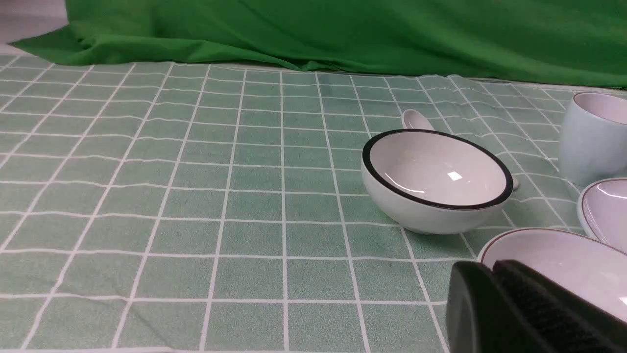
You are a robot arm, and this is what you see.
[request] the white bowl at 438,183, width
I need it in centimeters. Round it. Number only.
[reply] 11
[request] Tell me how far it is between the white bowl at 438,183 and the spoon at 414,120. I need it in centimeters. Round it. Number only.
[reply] 13
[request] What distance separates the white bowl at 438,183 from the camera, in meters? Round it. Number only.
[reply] 0.37
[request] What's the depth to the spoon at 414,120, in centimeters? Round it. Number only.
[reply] 48
